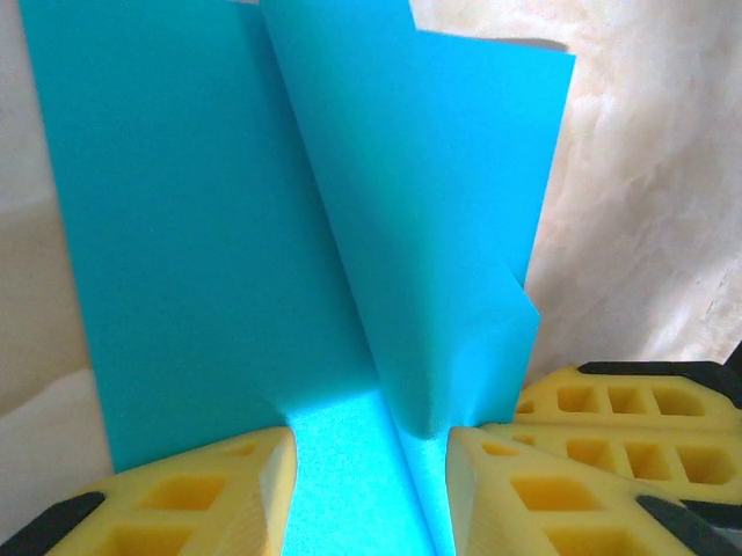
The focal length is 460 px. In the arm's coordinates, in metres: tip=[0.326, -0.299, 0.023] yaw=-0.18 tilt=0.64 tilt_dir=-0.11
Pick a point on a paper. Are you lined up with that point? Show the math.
Paper: at (198, 232)
Going straight down, the gripper lands at: (348, 428)
Offset right in the picture ≈ -0.025 m
Offset up in the picture ≈ 0.048 m
Picture right, in the arm's axes = (cos(yaw), sin(yaw)) = (cos(-0.18), sin(-0.18)) = (0.984, -0.179)
Picture up, in the arm's axes = (-sin(yaw), cos(yaw)) = (0.179, 0.984)
Move = offset right * picture right + offset up * picture up = -0.025 * (0.984, -0.179) + 0.048 * (0.179, 0.984) = (-0.016, 0.052) m
New position = tip + move = (0.326, -0.299) + (-0.016, 0.052) = (0.310, -0.247) m
Distance to move = sqrt((-0.016)^2 + 0.052^2) = 0.054 m
Lined up (within 0.02 m)? 0.054 >= 0.02, so no
